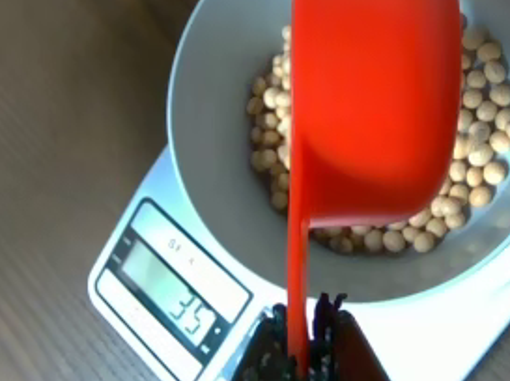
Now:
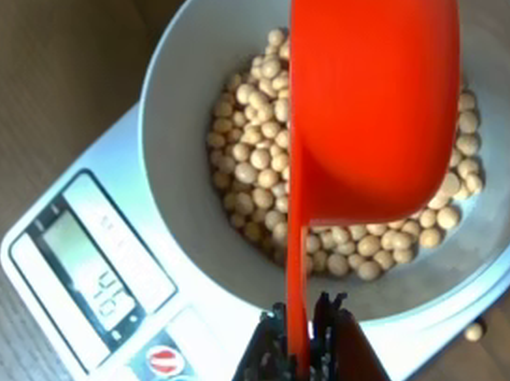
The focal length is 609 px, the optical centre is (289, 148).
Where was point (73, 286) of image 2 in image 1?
[158, 310]
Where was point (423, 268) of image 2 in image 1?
[475, 229]
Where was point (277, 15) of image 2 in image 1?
[283, 13]
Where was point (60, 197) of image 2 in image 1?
[129, 228]
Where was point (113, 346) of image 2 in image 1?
[204, 360]
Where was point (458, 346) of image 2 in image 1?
out of view
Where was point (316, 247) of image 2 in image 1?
[368, 228]
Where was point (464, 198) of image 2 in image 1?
[508, 150]
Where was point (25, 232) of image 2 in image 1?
[105, 268]
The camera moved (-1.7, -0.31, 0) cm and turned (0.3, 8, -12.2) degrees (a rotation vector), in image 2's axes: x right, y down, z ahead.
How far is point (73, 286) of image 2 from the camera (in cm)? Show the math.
In image 1: (158, 310)
Lens distortion: small
With the camera's turn undone = (158, 310) rotated by (-0.3, -8, 12.2) degrees = (32, 279)
Parallax in x = 32 − 73 = -41 px
Pixels from centre = 32 − 289 = -257 px
Depth = (focal length × move right − pixels from centre × move ahead) / parallax = (609 × (-1.7) − (-257) × 0) / (-41) = (-1035.3 − 0) / (-41) = -1035.3 / (-41) = 25.3 cm
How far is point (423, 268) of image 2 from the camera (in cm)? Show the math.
In image 1: (475, 229)
Lens distortion: small
With the camera's turn undone = (475, 229) rotated by (-0.3, -8, 12.2) degrees = (365, 257)
Parallax in x = 365 − 423 = -58 px
Pixels from centre = 365 − 289 = 76 px
Depth = (focal length × move right − pixels from centre × move ahead) / parallax = (609 × (-1.7) − 76 × 0) / (-58) = (-1035.3 − 0) / (-58) = -1035.3 / (-58) = 17.8 cm
